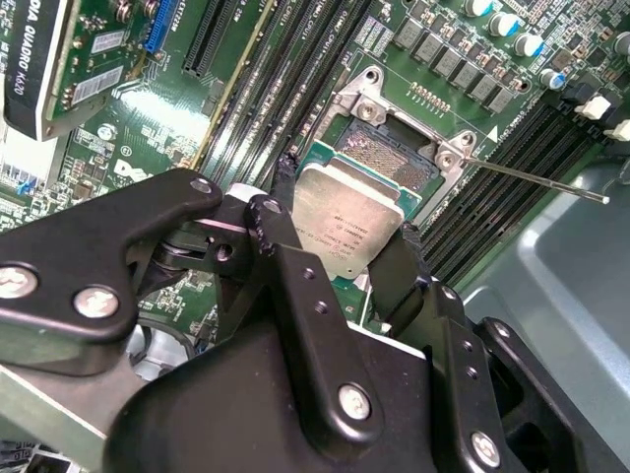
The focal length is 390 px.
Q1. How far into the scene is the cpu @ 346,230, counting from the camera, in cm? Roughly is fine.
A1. approx. 15 centimeters

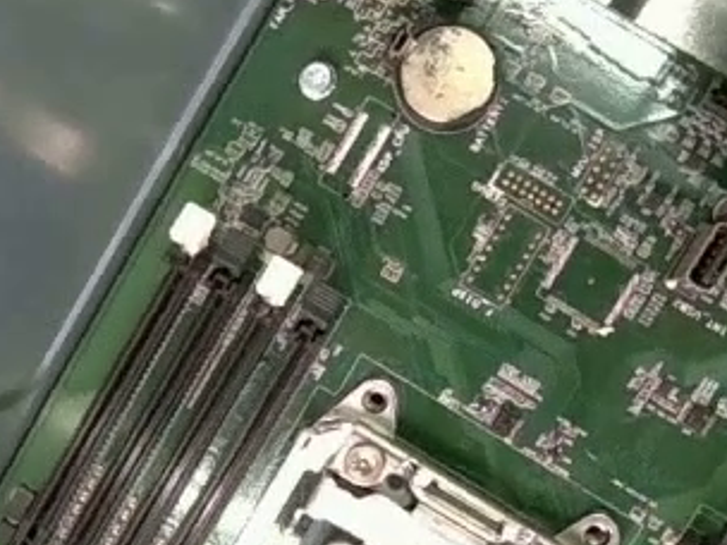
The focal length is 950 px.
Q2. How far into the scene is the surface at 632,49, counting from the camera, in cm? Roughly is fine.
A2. approx. 20 centimeters

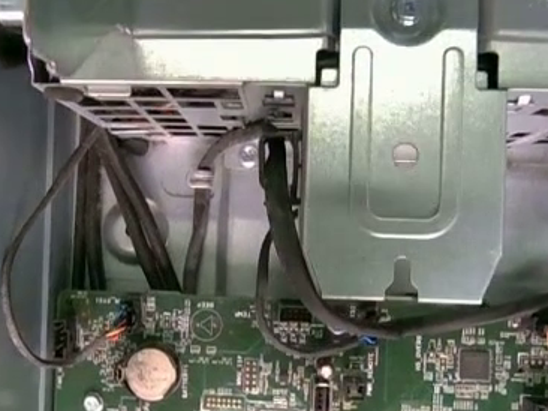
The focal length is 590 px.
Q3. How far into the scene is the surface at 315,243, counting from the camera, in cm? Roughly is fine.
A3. approx. 15 centimeters

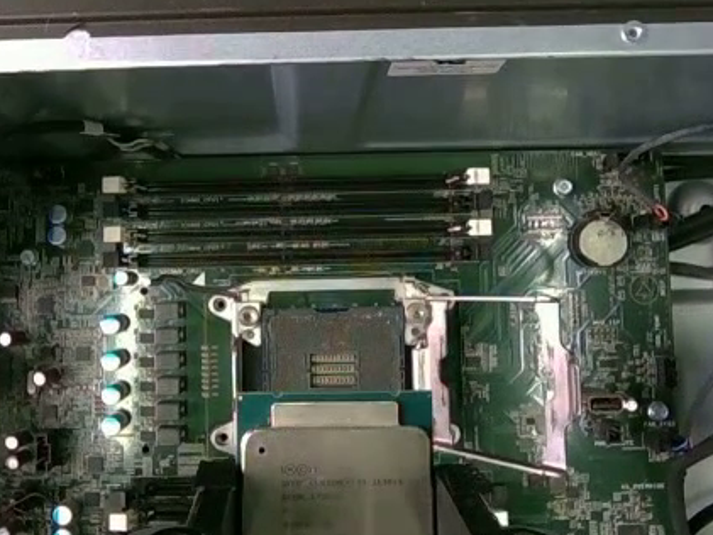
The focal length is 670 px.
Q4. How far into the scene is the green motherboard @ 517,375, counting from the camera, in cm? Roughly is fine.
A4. approx. 29 centimeters

